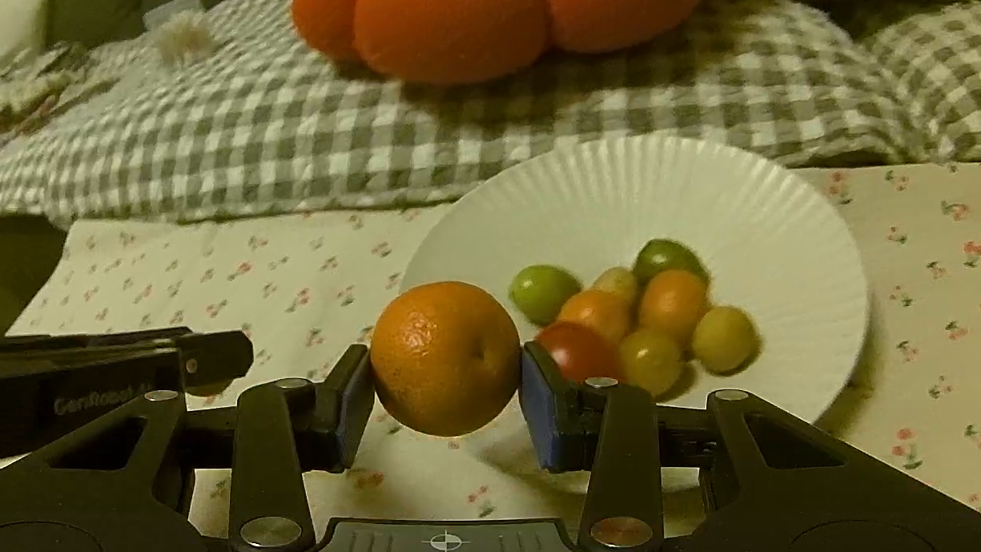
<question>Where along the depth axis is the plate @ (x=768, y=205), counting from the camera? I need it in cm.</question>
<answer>about 26.6 cm</answer>
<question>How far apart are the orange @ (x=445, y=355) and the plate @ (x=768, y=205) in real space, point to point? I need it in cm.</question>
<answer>about 21.6 cm</answer>
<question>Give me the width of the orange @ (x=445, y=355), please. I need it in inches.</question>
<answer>about 1.3 in</answer>
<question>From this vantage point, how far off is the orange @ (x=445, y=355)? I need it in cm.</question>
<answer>about 12.4 cm</answer>
